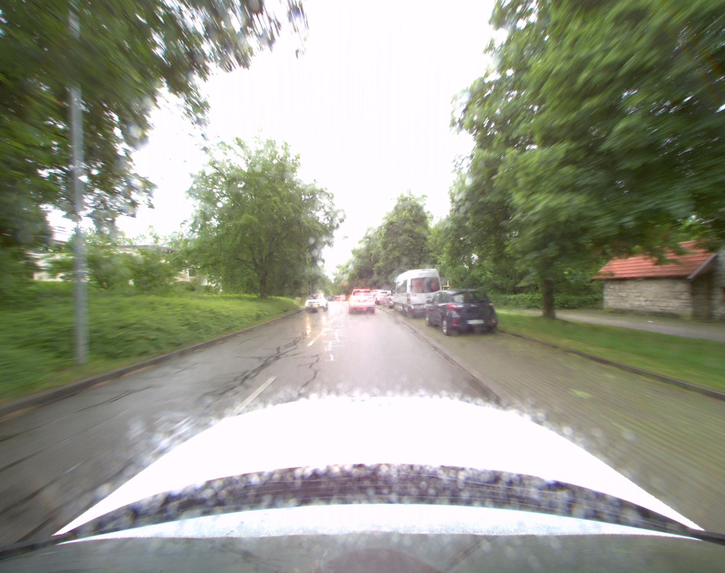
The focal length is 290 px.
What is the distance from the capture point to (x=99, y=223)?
48.5ft

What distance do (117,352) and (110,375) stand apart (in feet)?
4.05

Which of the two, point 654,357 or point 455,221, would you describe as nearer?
point 654,357

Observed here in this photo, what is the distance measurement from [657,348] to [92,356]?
1202 centimetres

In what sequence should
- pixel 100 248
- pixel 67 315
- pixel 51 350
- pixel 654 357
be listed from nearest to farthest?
pixel 654 357
pixel 51 350
pixel 67 315
pixel 100 248

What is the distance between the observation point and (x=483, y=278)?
32.4 metres

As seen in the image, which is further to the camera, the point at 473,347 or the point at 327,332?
the point at 327,332

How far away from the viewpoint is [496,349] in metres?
6.88

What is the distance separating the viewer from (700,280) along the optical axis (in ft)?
49.8

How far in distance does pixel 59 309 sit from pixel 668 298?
27425mm

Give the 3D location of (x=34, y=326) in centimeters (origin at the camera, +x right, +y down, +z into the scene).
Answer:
(-747, 91, 672)

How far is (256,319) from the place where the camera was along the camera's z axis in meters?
15.1

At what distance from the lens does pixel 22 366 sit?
197 inches

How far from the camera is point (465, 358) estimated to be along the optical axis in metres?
6.13

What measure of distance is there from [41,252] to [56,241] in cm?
183

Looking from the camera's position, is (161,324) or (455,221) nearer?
(161,324)

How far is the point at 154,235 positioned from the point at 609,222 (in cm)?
8613

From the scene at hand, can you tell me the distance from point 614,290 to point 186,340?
25.8 m

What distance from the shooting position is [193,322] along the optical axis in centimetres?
972

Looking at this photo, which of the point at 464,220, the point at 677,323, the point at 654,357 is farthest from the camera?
the point at 677,323

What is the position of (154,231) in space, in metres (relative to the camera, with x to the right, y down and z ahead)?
(-50.41, -13.07, 71.05)

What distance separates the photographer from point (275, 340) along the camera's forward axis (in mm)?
9688

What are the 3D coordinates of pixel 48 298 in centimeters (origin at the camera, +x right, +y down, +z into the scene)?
(-915, 35, 860)
